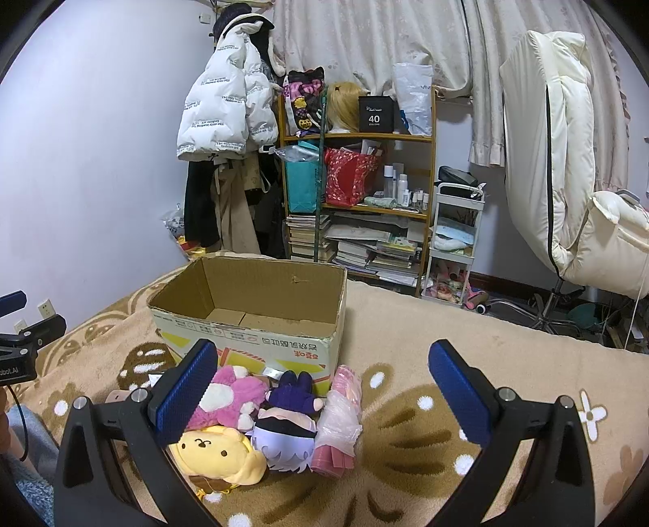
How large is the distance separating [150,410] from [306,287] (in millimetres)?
327

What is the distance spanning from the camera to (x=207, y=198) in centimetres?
108.7

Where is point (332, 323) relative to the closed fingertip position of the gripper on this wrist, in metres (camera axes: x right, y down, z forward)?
(0.012, 0.053, 0.277)

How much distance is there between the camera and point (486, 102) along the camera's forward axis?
70.2 cm

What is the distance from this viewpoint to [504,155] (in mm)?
736

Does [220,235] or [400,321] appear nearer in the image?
[400,321]

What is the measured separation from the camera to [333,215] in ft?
3.926

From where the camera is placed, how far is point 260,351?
0.259 metres

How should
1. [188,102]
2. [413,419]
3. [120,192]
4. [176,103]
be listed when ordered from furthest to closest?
[176,103]
[120,192]
[188,102]
[413,419]

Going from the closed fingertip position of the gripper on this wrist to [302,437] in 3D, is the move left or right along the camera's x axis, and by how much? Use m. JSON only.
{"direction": "left", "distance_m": 0.022}

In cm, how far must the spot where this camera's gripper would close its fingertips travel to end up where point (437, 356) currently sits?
5.9

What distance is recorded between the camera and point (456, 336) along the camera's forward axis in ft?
1.214

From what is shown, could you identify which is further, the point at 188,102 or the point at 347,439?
the point at 188,102

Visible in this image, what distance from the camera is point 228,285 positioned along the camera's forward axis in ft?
1.318

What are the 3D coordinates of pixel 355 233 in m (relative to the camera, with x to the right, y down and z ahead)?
(0.149, -0.165, 1.152)

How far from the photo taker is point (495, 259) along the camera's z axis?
1.106 meters

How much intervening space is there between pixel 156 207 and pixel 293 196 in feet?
2.503

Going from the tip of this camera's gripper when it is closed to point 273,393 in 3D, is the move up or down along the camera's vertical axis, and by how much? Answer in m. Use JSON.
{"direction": "down", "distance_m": 0.102}

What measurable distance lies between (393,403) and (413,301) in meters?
0.239

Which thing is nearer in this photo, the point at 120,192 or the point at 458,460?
the point at 458,460

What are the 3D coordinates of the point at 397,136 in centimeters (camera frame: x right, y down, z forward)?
(29.0, -52.6, 86.4)

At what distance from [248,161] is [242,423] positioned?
1.181 meters

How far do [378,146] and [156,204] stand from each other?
1164 millimetres

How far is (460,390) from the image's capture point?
7.3cm

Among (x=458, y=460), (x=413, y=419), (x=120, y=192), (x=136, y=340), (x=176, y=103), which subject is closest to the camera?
(x=458, y=460)

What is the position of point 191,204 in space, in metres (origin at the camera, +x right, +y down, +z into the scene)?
(-0.646, -0.318, 1.077)

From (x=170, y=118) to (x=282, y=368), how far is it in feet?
4.751
